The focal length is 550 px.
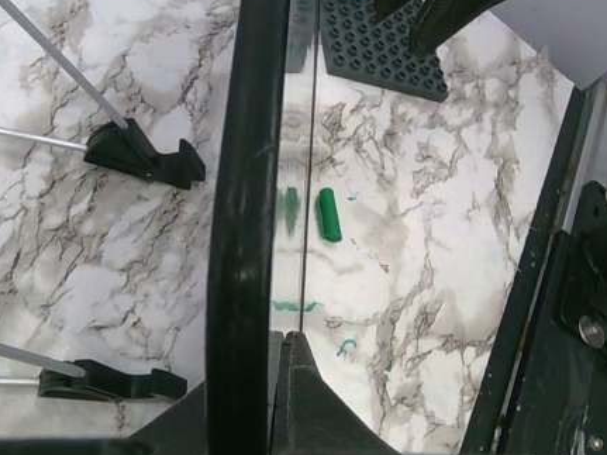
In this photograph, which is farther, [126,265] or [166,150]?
[166,150]

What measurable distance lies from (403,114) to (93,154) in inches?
11.27

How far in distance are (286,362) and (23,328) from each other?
22.5 centimetres

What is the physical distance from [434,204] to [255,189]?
42.4cm

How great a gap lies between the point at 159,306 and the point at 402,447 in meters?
0.183

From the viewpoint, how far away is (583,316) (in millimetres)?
484

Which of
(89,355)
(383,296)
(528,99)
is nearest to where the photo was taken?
(89,355)

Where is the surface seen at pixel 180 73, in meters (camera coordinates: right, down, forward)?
(-0.090, -0.111, 0.412)

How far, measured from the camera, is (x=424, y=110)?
530 mm

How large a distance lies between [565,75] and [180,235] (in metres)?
0.602

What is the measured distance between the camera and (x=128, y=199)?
1.154 ft

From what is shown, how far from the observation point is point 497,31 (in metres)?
0.662

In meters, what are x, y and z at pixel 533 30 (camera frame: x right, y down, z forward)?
(0.290, -0.248, 0.722)

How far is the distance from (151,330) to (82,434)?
2.70 inches

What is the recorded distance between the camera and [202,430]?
81 millimetres

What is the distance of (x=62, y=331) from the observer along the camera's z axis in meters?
0.296

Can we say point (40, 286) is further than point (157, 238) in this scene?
No

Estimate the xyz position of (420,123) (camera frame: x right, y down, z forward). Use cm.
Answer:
(10.7, -9.5, 52.0)

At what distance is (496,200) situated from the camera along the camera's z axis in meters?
0.517

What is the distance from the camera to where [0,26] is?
37.1 centimetres

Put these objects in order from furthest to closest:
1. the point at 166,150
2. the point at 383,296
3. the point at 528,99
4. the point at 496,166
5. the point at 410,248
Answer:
1. the point at 528,99
2. the point at 496,166
3. the point at 410,248
4. the point at 383,296
5. the point at 166,150

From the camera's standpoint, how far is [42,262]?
30.9cm
